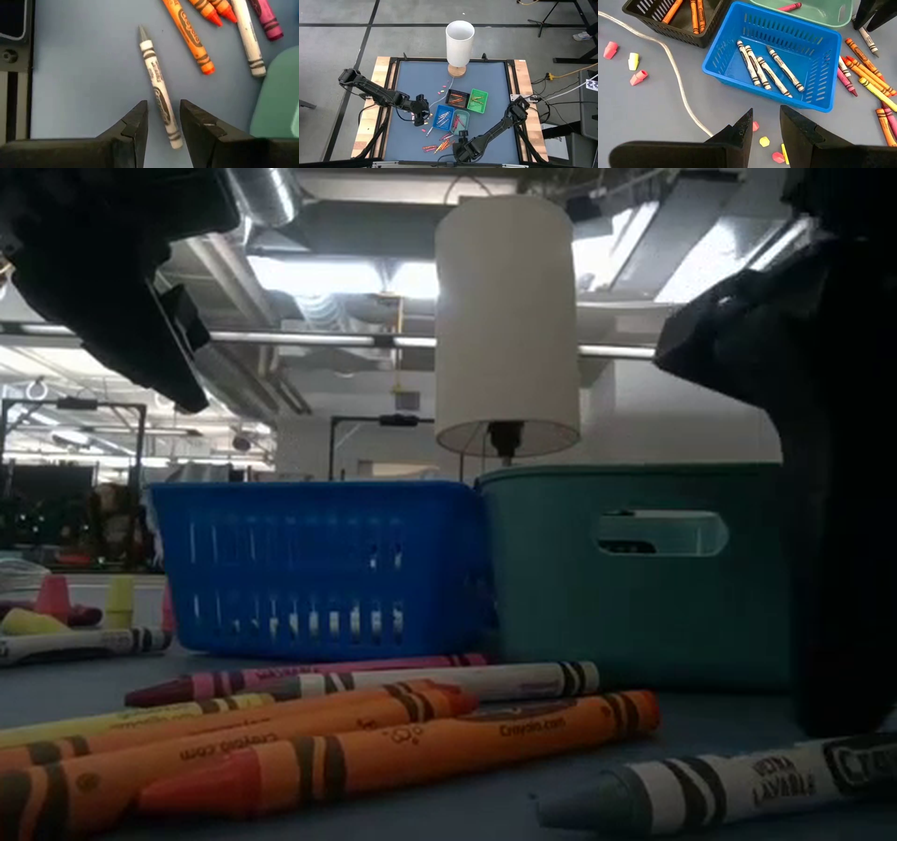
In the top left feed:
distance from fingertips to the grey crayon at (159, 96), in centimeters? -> approx. 1.1 cm
